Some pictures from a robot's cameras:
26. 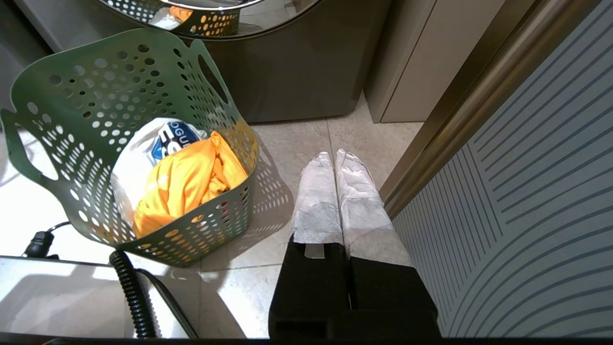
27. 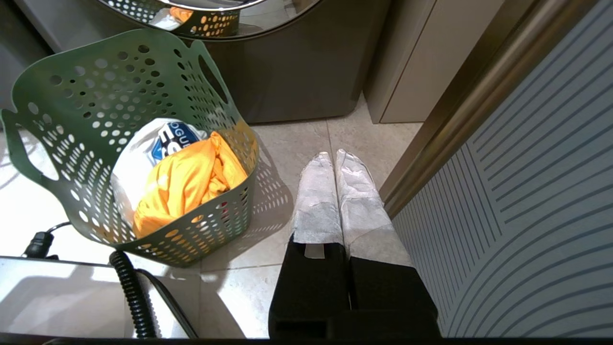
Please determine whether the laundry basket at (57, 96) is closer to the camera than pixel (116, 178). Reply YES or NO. YES
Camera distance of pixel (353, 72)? The photo places pixel (353, 72) at a depth of 751 mm.
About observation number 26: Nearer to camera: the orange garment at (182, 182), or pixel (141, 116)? For the orange garment at (182, 182) versus pixel (141, 116), closer to the camera is the orange garment at (182, 182).
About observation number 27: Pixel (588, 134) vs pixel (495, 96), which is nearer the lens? Of pixel (588, 134) and pixel (495, 96), the camera is closer to pixel (588, 134).
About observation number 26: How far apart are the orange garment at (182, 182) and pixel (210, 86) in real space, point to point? The distance separating the orange garment at (182, 182) and pixel (210, 86) is roughly 193 mm.
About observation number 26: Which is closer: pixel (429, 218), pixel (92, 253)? Of pixel (429, 218) and pixel (92, 253), the shallower in depth is pixel (429, 218).
